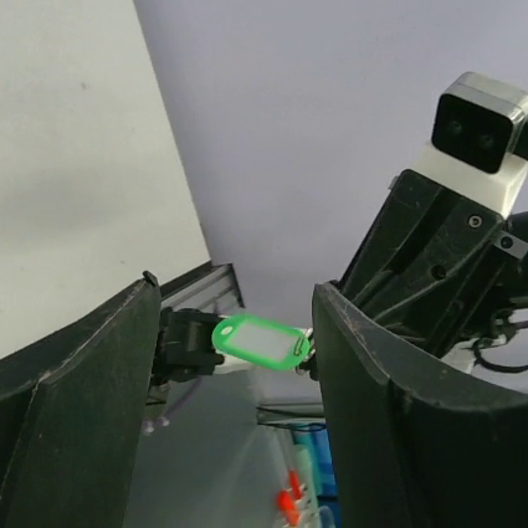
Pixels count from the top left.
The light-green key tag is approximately 1.9 cm in width.
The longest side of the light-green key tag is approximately 4.2 cm.
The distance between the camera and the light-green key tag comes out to 20.6 cm.
